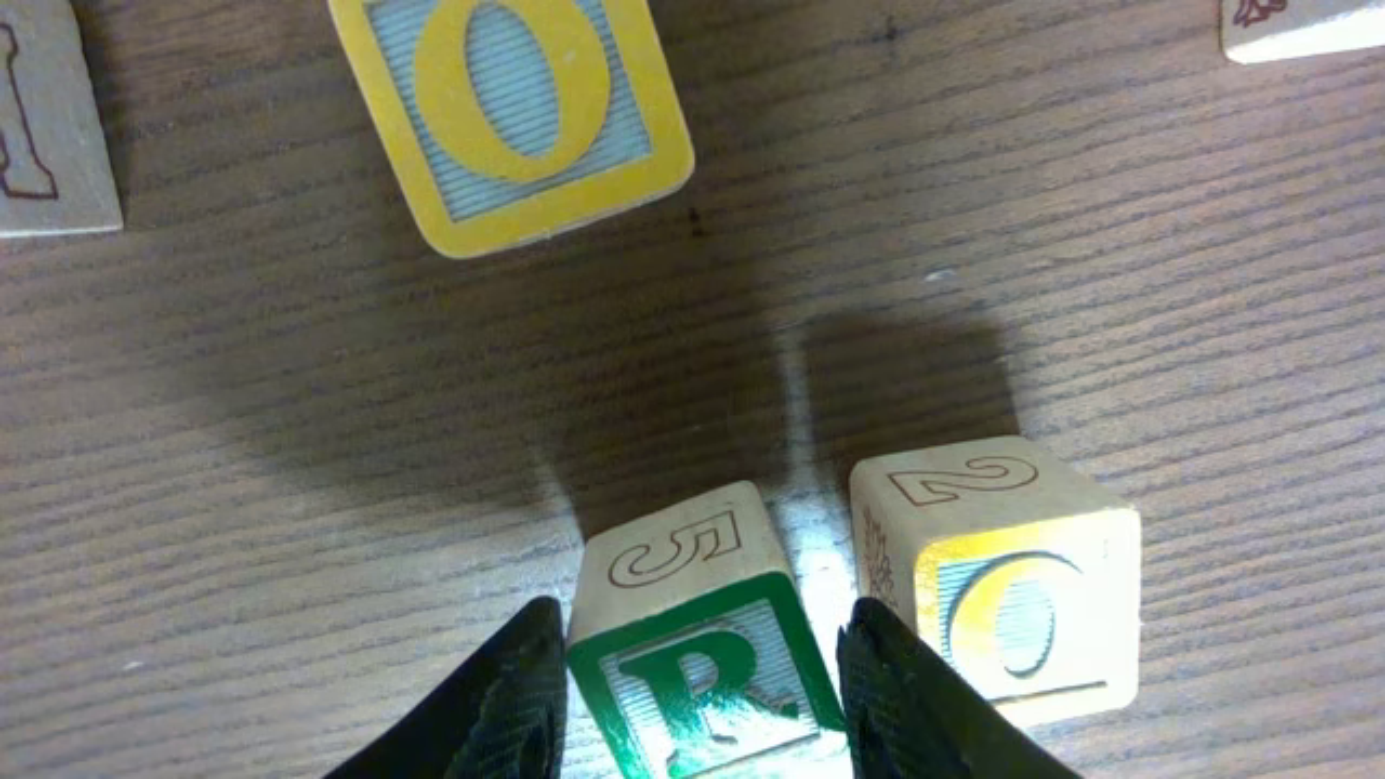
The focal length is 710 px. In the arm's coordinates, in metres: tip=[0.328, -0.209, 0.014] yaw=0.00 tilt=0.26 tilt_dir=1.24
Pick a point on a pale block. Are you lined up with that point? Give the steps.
Pale block: at (700, 671)
Going straight down, the gripper lands at: (690, 639)
Error right in the image: about 0.001 m
Error up in the image: about -0.001 m
Image right, in the arm's axes = (cos(yaw), sin(yaw)) = (cos(0.00), sin(0.00)) = (1.000, 0.000)
Image up, in the arm's axes = (-sin(yaw), cos(yaw)) = (0.000, 1.000)
Move = error right * image right + error up * image up = 0.001 * (1.000, 0.000) + (-0.001) * (0.000, 1.000) = (0.001, -0.001) m
Target = tip + move = (0.328, -0.209) + (0.001, -0.001) = (0.329, -0.210) m
Length of the move = sqrt(0.001^2 + (-0.001)^2) = 0.001 m
Lined up (within 0.02 m)? 0.001 < 0.02, so yes
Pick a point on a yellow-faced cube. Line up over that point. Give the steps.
Yellow-faced cube: at (522, 98)
Going straight down, the gripper lands at: (690, 639)
Error right in the image: about -0.018 m
Error up in the image: about 0.067 m
Image right, in the arm's axes = (cos(yaw), sin(yaw)) = (cos(0.00), sin(0.00)) = (1.000, 0.000)
Image up, in the arm's axes = (-sin(yaw), cos(yaw)) = (0.000, 1.000)
Move = error right * image right + error up * image up = -0.018 * (1.000, 0.000) + 0.067 * (0.000, 1.000) = (-0.018, 0.067) m
Target = tip + move = (0.328, -0.209) + (-0.018, 0.067) = (0.310, -0.142) m
Length of the move = sqrt((-0.018)^2 + 0.067^2) = 0.069 m
Lined up before the move (within 0.02 m)? 0.069 >= 0.02, so no
